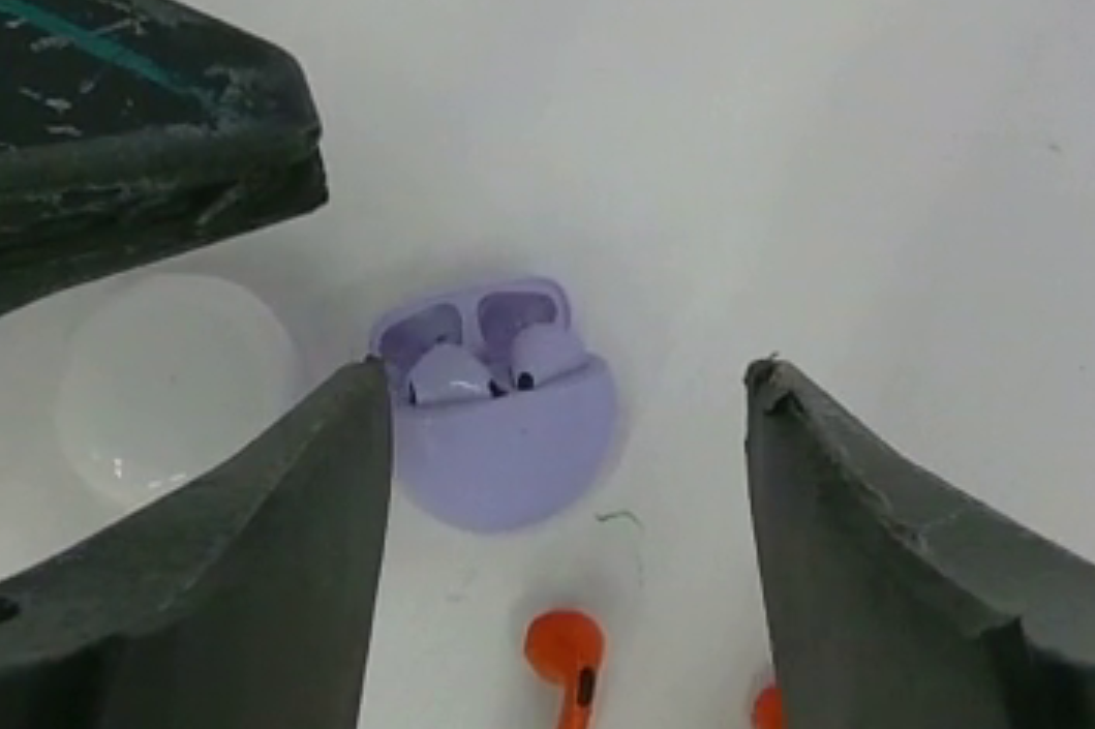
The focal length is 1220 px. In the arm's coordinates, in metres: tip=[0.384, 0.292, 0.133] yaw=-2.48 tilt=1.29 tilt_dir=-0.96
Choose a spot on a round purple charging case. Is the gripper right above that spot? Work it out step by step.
Round purple charging case: pixel (497, 457)
Going straight down, the gripper lands at: (469, 535)
Gap right in the picture ≈ 0.004 m
Gap up in the picture ≈ 0.013 m
Picture right, in the arm's axes = (cos(yaw), sin(yaw)) = (cos(-2.48), sin(-2.48)) = (-0.789, -0.614)
Picture up, in the arm's axes = (-sin(yaw), cos(yaw)) = (0.614, -0.789)
Move = gap right · picture right + gap up · picture up = 0.004 · (-0.789, -0.614) + 0.013 · (0.614, -0.789) = (0.005, -0.013) m
Target = tip + move = (0.384, 0.292) + (0.005, -0.013) = (0.389, 0.279) m
Distance to move = √(0.005² + (-0.013)²) = 0.014 m
Lined up (within 0.02 m)? 0.014 < 0.02, so yes
